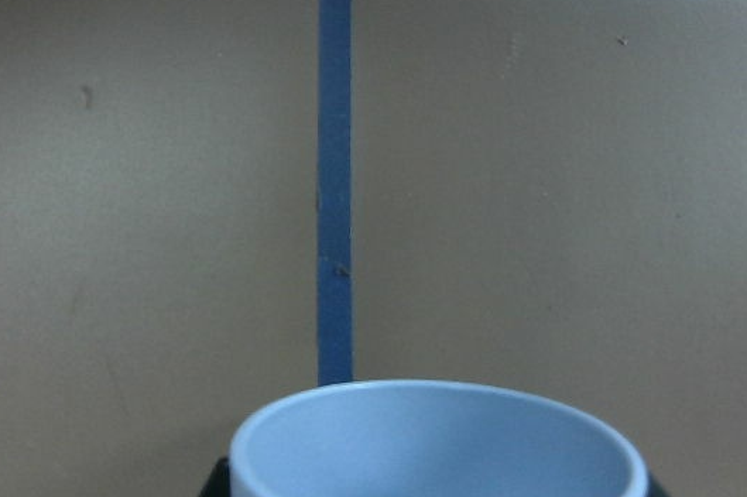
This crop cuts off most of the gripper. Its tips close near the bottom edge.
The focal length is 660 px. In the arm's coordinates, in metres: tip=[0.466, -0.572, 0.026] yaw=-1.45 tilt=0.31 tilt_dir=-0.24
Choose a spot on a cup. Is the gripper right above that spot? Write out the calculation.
Cup: pixel (386, 477)
Spot straight below the gripper: (420, 476)
Gap right in the picture ≈ -0.008 m
Gap up in the picture ≈ 0.000 m
Picture right, in the arm's axes = (cos(yaw), sin(yaw)) = (cos(-1.45), sin(-1.45)) = (0.121, -0.993)
Picture up, in the arm's axes = (-sin(yaw), cos(yaw)) = (0.993, 0.121)
Move = gap right × picture right + gap up × picture up = -0.008 × (0.121, -0.993) + 0.000 × (0.993, 0.121) = (-0.001, 0.008) m
New position = tip + move = (0.466, -0.572) + (-0.001, 0.008) = (0.465, -0.564) m
Length of the move = √((-0.001)² + 0.008²) = 0.008 m
Lined up (within 0.02 m)? 0.008 < 0.02, so yes
